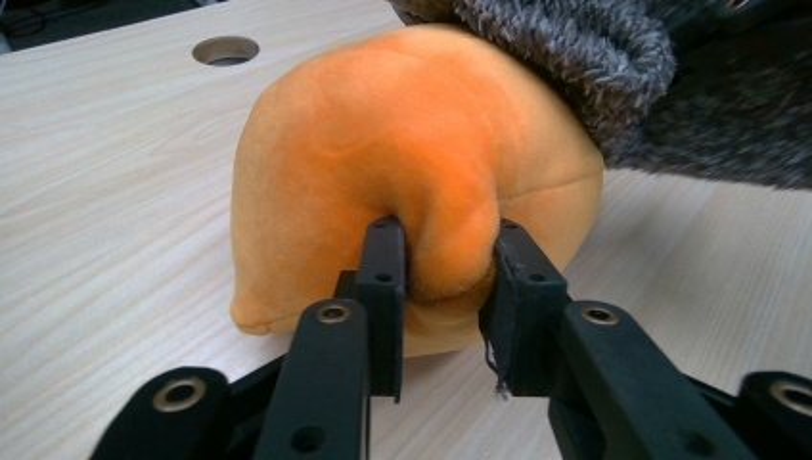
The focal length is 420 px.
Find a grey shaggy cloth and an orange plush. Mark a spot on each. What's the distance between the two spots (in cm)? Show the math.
Grey shaggy cloth: pixel (715, 123), depth: about 12.7 cm
Orange plush: pixel (410, 129), depth: about 9.0 cm
Gap across the image: about 9.5 cm
Depth gap = 12.7 - 9.0 = 3.7 cm
Straight-line distance = sqrt(gap across the image^2 + depth gap^2) = sqrt(9.5^2 + 3.7^2) = 10.2 cm
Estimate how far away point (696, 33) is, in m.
0.11
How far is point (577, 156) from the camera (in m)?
0.11
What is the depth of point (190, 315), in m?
0.17
